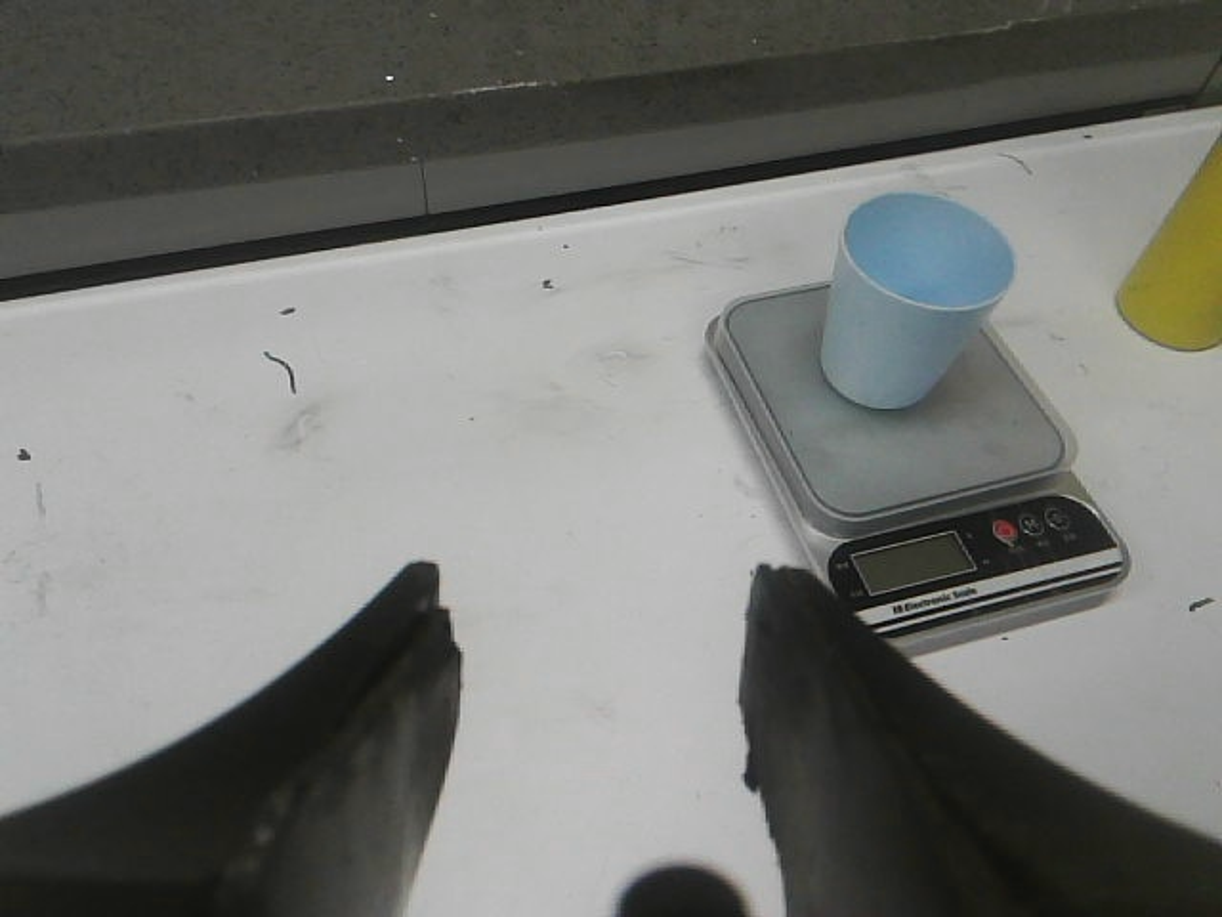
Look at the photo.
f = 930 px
Q: Give an estimate of the overall length of the cup @ (923, 272).
A. 19 mm
B. 98 mm
C. 33 mm
D. 57 mm
A: B. 98 mm
Q: What width must the gripper clear to close on the cup @ (923, 272)?
A. 42 mm
B. 70 mm
A: B. 70 mm
Q: Between the cup @ (923, 272) and the yellow bottle @ (1169, 297), what's the distance?
A. 105 mm
B. 31 mm
C. 191 mm
D. 57 mm
A: C. 191 mm
Q: Compare the depth of the cup @ (923, 272) and the yellow bottle @ (1169, 297). Which is farther?
A. the cup
B. the yellow bottle
A: B. the yellow bottle
